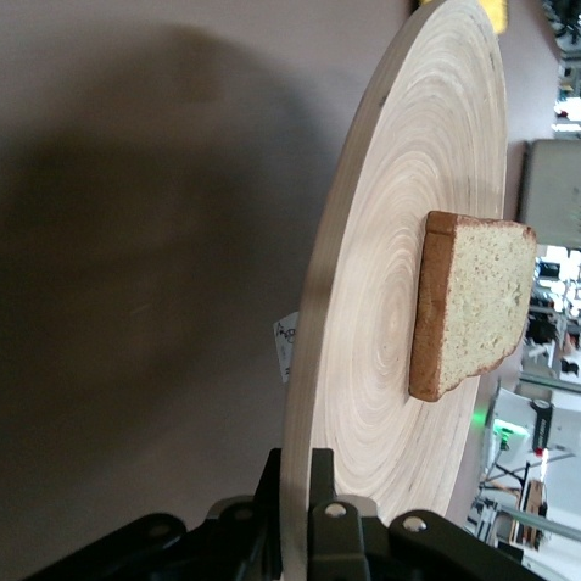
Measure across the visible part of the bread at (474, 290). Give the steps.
Real size ≈ 9.9 cm
Edge pixels: (463, 381), (483, 219)
Size in the image = sqrt((483 - 463)^2 + (381 - 219)^2) = 163 px
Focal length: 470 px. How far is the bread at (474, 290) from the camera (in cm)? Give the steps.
Depth = focal length * real size / size in the image = 470 * 9.9 / 163 = 28.5 cm
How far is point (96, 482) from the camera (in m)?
0.18
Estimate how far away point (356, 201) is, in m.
0.12
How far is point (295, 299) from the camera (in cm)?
29.6
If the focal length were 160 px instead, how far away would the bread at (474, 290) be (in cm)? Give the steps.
Depth = focal length * real size / size in the image = 160 * 9.9 / 163 = 9.7 cm
